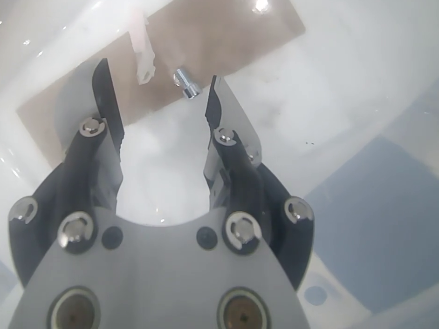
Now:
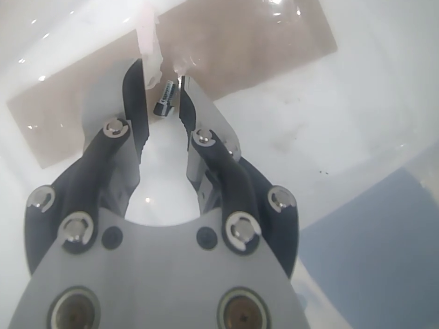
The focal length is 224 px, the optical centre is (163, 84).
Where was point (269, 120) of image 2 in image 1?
[254, 100]
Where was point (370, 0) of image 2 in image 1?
out of view
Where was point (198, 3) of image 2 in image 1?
[181, 4]
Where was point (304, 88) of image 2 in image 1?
[281, 68]
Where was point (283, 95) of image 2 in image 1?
[263, 76]
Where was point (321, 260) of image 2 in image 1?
[320, 229]
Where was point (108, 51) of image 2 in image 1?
[106, 53]
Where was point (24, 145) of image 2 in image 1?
[34, 149]
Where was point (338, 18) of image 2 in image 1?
[303, 4]
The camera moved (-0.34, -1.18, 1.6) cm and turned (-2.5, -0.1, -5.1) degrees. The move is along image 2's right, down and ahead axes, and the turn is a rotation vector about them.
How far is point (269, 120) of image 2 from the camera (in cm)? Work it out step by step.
Same point in image 1: (254, 100)
Lens distortion: small
Without the rotation = (254, 100) rotated by (2.5, 0.1, 5.1) degrees = (253, 98)
Parallax in y = 98 - 120 = -22 px
Pixels from centre = 98 - 84 = 14 px
Depth = (focal length * move down - pixels from centre * move ahead) / parallax = (224 * (-1.18) - 14 * 1.6) / (-22) = (-264.32 - 22.4) / (-22) = -286.72 / (-22) = 13.0 cm
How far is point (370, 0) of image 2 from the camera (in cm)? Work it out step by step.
Same point in image 1: out of view, so can't triangulate
Estimated depth ~ 11.2 cm
